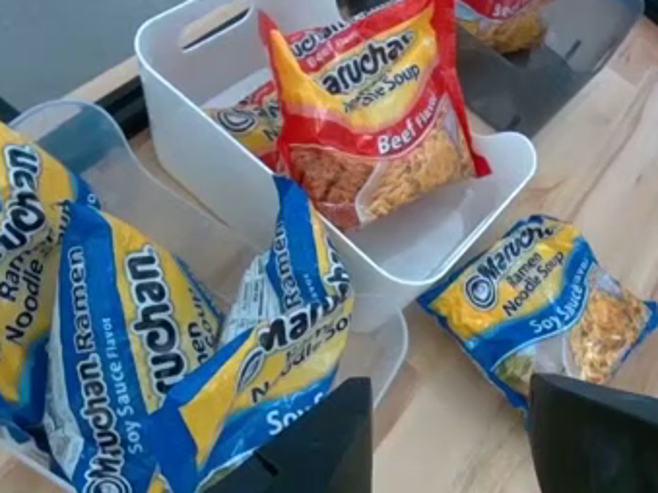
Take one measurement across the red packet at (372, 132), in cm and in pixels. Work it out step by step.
Physical size ≈ 10.4 cm
Endpoints: (347, 22), (392, 213)
Size in the image = √((392 − 347)² + (213 − 22)²) = 196 px
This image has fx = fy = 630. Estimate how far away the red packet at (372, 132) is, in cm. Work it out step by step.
Distance = focal length × physical size / size in the image = 630 × 10.4 / 196 = 33.4 cm
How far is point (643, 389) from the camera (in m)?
0.42
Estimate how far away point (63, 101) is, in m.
0.28
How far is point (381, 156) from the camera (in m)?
0.33
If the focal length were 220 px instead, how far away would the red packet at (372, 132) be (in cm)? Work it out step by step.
Distance = focal length × physical size / size in the image = 220 × 10.4 / 196 = 11.7 cm
